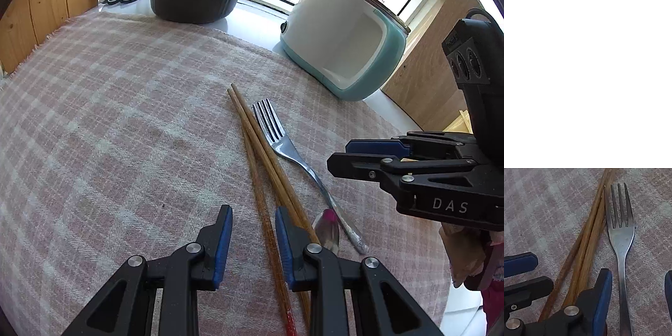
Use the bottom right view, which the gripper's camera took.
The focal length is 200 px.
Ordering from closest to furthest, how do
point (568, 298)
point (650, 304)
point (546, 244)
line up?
point (650, 304), point (568, 298), point (546, 244)

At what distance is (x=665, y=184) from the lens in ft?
0.527

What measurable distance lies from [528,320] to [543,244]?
81 mm

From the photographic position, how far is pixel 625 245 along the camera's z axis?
16.2cm

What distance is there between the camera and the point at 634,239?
162mm

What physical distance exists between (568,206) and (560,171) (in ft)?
0.166

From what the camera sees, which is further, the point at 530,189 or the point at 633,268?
the point at 530,189

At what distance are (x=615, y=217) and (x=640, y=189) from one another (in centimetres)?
3.6

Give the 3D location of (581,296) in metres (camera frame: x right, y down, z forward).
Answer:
(-0.004, 0.023, 0.100)

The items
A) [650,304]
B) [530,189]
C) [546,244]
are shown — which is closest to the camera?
[650,304]

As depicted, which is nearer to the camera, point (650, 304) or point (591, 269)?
point (650, 304)

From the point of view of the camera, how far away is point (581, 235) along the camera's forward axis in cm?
18.1

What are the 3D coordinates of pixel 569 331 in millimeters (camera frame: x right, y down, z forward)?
(-9, 33, 78)

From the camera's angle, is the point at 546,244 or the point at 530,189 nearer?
the point at 546,244

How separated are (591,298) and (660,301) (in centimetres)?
7.2

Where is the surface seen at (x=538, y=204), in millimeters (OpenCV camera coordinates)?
(-58, -51, 215)

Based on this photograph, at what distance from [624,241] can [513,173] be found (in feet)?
0.630

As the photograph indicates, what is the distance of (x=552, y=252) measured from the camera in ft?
0.632

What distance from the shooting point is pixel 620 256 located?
161mm

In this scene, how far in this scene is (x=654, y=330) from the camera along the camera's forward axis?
5.53 inches

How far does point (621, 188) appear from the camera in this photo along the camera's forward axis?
0.580 ft

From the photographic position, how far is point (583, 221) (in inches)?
7.32

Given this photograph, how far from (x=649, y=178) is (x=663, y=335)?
0.459 ft
